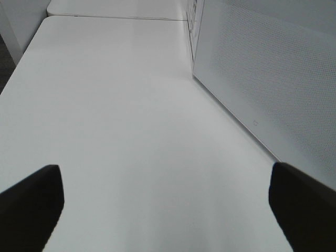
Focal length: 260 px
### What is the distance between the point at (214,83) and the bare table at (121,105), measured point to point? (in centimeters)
17.4 cm

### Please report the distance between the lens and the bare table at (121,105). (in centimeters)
46.7 cm

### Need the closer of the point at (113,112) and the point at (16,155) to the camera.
the point at (16,155)

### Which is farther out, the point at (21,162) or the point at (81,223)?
the point at (21,162)

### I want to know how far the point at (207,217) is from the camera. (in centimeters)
33.6 cm

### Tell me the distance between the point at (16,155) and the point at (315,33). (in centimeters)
42.2 cm

